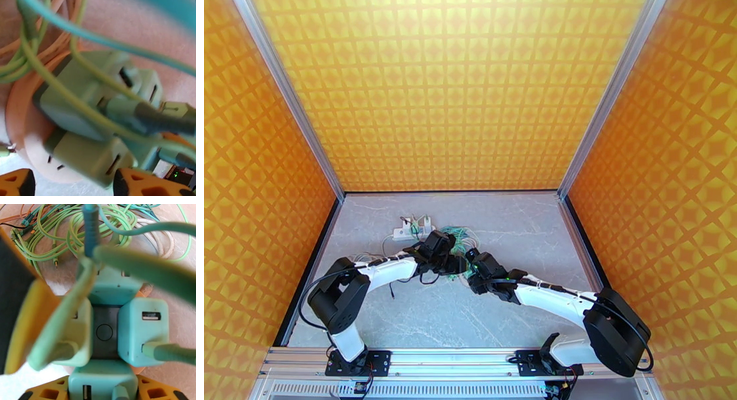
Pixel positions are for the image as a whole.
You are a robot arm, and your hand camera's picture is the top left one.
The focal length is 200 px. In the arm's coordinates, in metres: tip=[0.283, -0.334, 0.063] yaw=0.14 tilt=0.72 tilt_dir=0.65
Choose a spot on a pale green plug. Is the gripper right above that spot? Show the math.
Pale green plug: at (87, 155)
Where the gripper would land: (37, 145)
Error right in the picture ~ 0.014 m
Error up in the picture ~ 0.003 m
Picture right, in the arm's axes = (cos(yaw), sin(yaw)) = (cos(0.14), sin(0.14)) = (0.990, 0.140)
Picture up, in the arm's axes = (-sin(yaw), cos(yaw)) = (-0.140, 0.990)
Move = error right * picture right + error up * picture up = 0.014 * (0.990, 0.140) + 0.003 * (-0.140, 0.990) = (0.013, 0.005) m
New position = tip + move = (0.283, -0.334) + (0.013, 0.005) = (0.296, -0.329) m
Distance to move = sqrt(0.013**2 + 0.005**2) = 0.014 m
Lined up (within 0.02 m)? 0.014 < 0.02, so yes
